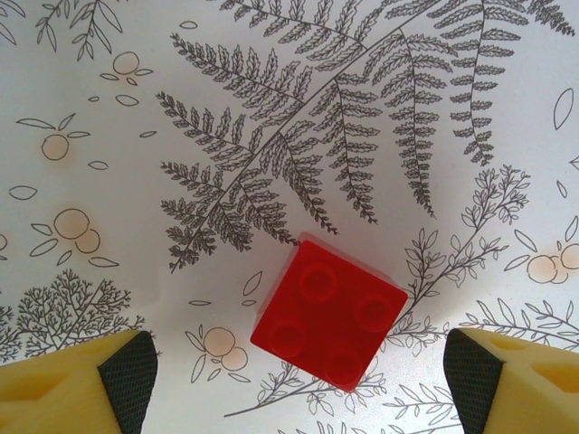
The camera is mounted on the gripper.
In the wrist-mounted camera's frame, is an up or a down shift needed to point at the red two-by-two brick located at (330, 312)?
up
How far does the camera sit from the red two-by-two brick located at (330, 312)? Give it in centimeters. Number only.
9.0
